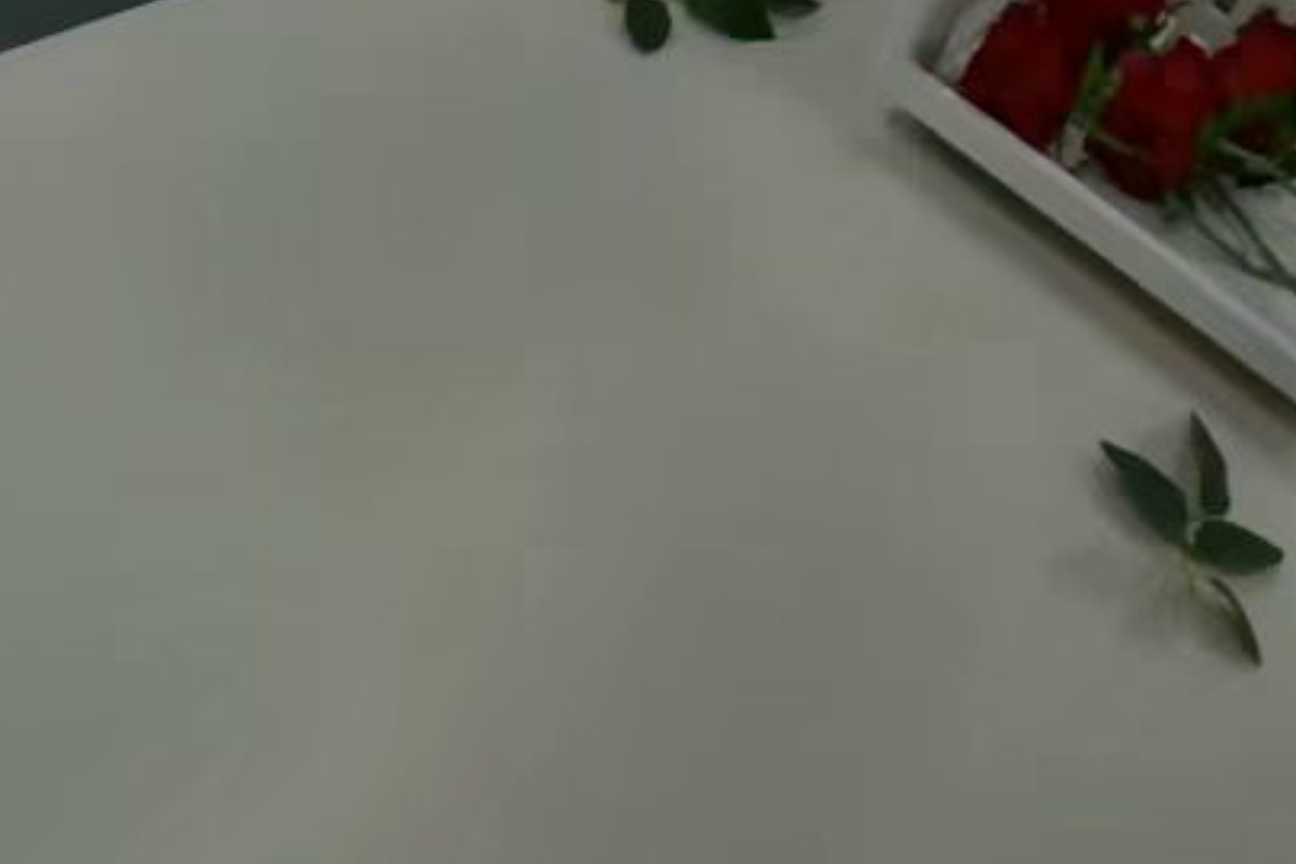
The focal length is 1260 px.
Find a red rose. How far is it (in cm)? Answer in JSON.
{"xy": [1022, 75], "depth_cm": 67.8}
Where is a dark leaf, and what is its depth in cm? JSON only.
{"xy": [1150, 494], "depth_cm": 60.9}
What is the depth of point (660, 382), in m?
0.554
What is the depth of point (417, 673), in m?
0.438
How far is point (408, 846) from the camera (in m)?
0.404
